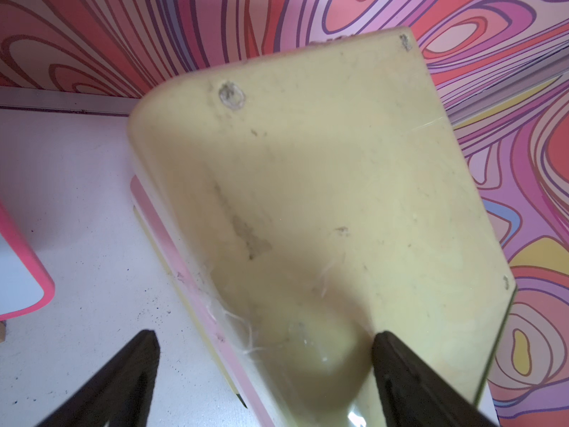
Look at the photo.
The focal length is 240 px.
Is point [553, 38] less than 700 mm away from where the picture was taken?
yes

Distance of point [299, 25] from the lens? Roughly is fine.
269 mm

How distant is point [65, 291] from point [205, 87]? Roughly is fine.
254 mm

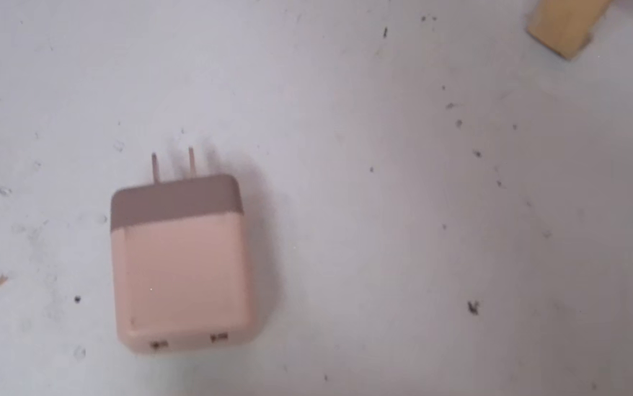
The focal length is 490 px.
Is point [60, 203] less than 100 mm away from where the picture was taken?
no

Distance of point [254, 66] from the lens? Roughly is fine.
196 mm

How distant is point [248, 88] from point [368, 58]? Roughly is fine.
47 mm

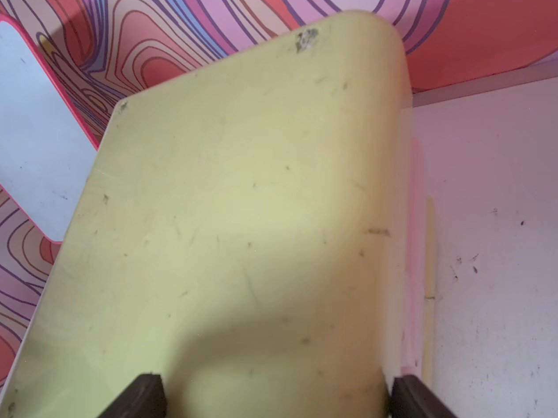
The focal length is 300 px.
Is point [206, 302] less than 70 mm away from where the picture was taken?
no

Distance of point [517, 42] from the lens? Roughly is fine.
308 mm

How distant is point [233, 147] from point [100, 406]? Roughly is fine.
114 mm

